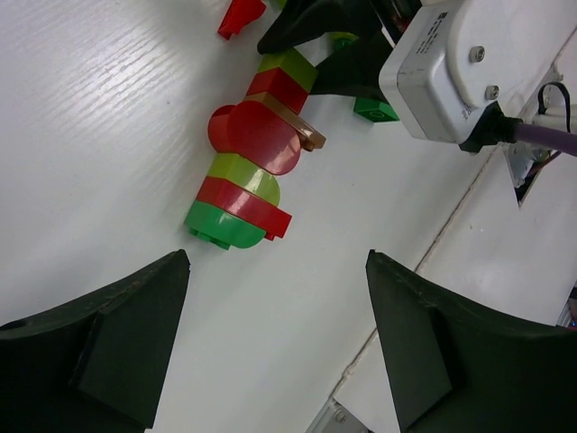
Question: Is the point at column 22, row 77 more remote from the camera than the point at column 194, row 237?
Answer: No

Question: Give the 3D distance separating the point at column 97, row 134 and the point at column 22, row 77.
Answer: Roughly 45 millimetres

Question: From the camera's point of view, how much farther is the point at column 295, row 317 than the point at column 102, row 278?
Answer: Roughly 102 millimetres

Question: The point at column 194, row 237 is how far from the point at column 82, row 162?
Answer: Roughly 87 millimetres

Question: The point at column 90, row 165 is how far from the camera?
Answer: Roughly 213 millimetres

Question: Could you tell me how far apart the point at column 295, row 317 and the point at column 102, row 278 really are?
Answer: Roughly 170 millimetres

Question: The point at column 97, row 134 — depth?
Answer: Roughly 213 millimetres

